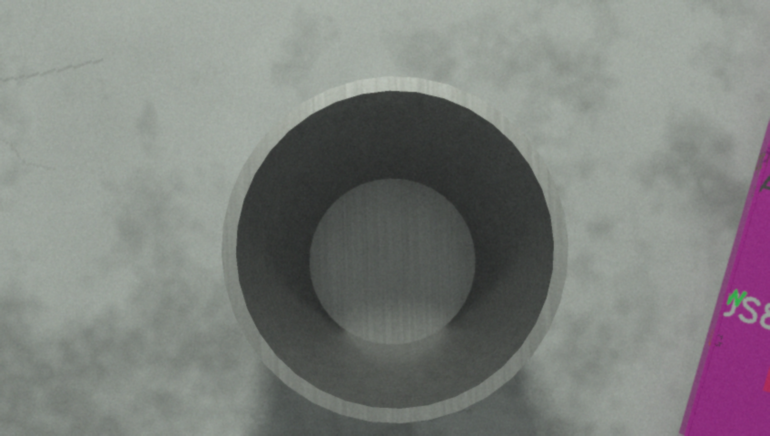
**Straight-line distance, the cup near (394,249) to the spot at pixel (618,395)?**
7.3 centimeters

**Give me the range from the camera to the cup near (394,249).**
44.7 centimeters

**Depth of the spot at pixel (220,313) from the viewer?**
45.0 centimeters

**If I'm looking through this camera, how far away is the spot at pixel (618,395)?**
44.9 centimeters

